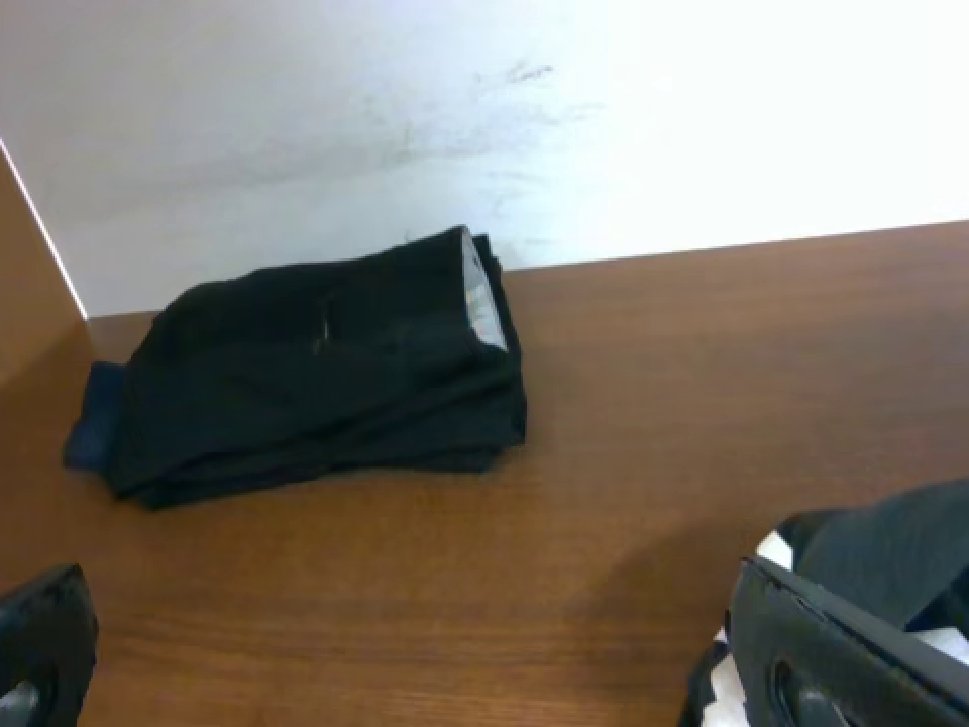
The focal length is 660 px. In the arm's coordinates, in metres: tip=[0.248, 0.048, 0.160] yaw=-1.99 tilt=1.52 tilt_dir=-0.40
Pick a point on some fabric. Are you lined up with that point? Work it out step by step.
Fabric: pixel (941, 556)
Where the gripper would land, going straight down: below the picture
Offset right in the picture ≈ 0.150 m
Offset up in the picture ≈ 0.086 m
Picture right, in the arm's axes = (cos(yaw), sin(yaw)) = (cos(-1.99), sin(-1.99)) = (-0.407, -0.913)
Picture up, in the arm's axes = (-sin(yaw), cos(yaw)) = (0.913, -0.407)
Move = offset right × picture right + offset up × picture up = 0.150 × (-0.407, -0.913) + 0.086 × (0.913, -0.407) = (0.017, -0.172) m
Goal = tip + move = (0.248, 0.048) + (0.017, -0.172) = (0.265, -0.124) m
Length of the move = √(0.017² + (-0.172)²) = 0.173 m
Lined up (within 0.02 m)? 0.173 ≥ 0.02, so no
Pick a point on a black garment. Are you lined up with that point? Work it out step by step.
Black garment: pixel (313, 370)
Where the gripper would land, going straight down: below the picture
Offset right in the picture ≈ -0.086 m
Offset up in the picture ≈ 0.282 m
Picture right, in the arm's axes = (cos(yaw), sin(yaw)) = (cos(-1.99), sin(-1.99)) = (-0.407, -0.913)
Picture up, in the arm's axes = (-sin(yaw), cos(yaw)) = (0.913, -0.407)
Move = offset right × picture right + offset up × picture up = -0.086 × (-0.407, -0.913) + 0.282 × (0.913, -0.407) = (0.292, -0.036) m
Goal = tip + move = (0.248, 0.048) + (0.292, -0.036) = (0.540, 0.012) m
Length of the move = √(0.292² + (-0.036)²) = 0.294 m
Lined up (within 0.02 m)? 0.294 ≥ 0.02, so no
